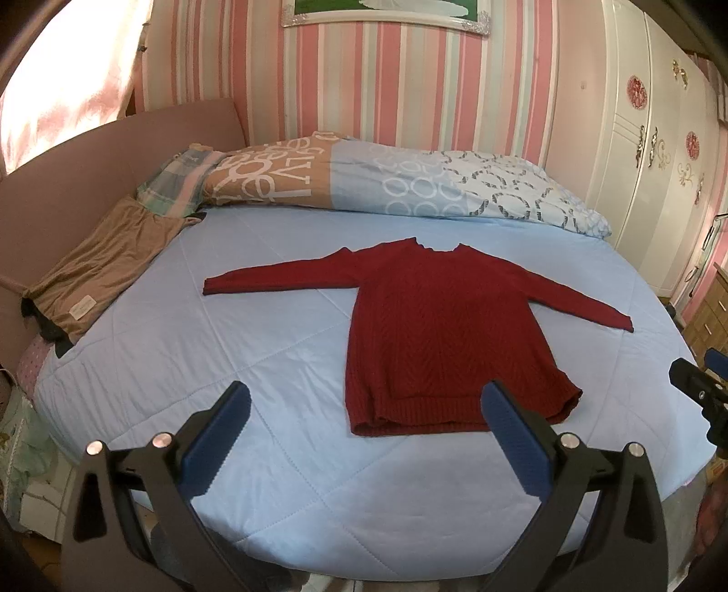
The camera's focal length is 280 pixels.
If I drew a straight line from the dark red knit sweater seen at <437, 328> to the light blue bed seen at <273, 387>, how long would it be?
31.4 centimeters.

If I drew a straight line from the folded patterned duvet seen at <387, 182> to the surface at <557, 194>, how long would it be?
82.9 centimeters.

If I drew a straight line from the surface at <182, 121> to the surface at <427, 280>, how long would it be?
156.5 centimeters.

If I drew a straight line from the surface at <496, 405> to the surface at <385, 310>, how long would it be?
46.1 centimeters.

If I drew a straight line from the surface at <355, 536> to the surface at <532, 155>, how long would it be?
220.3 centimeters.

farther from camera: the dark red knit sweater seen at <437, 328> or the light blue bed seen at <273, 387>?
The dark red knit sweater.

